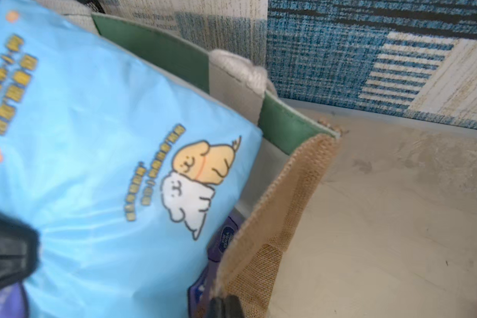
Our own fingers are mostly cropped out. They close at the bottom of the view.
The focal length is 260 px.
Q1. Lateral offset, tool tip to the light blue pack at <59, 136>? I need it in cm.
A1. 5.7 left

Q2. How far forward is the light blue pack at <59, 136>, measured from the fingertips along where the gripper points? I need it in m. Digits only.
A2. 0.022

